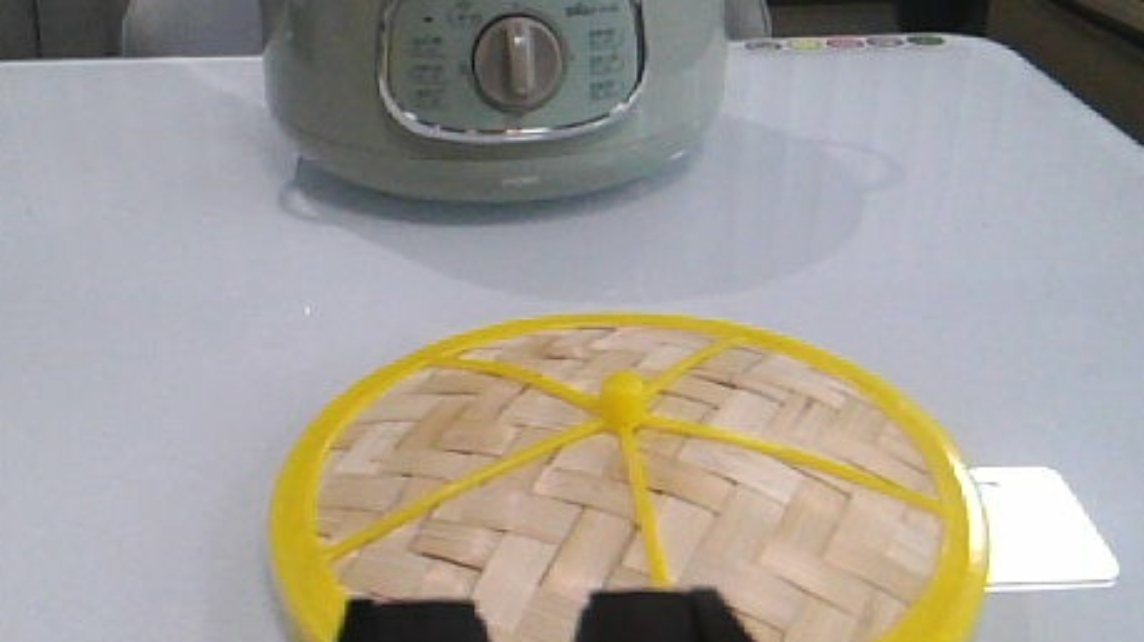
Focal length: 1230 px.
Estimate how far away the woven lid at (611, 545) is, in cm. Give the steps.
Actual size ≈ 20.9 cm
Opposite edges: (285, 595), (971, 492)
Apparent size = √((971 - 285)² + (595 - 492)²) = 694 px
Depth = focal length · actual size / apparent size = 1230 · 20.9 / 694 = 37.0 cm
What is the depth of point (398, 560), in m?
0.348
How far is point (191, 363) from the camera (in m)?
0.495
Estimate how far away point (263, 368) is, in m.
0.491
